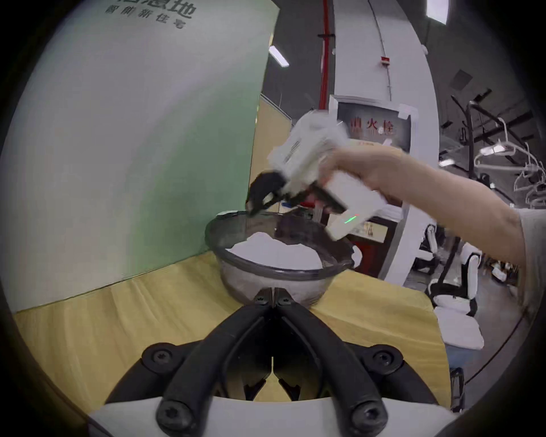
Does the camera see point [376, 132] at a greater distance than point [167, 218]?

Yes.

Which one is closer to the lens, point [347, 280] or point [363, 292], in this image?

The closer one is point [363, 292].

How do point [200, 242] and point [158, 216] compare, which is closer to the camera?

I'd say point [158, 216].

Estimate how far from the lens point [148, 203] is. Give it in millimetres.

It's 331 mm away.

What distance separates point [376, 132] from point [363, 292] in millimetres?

The distance is about 1065 mm.

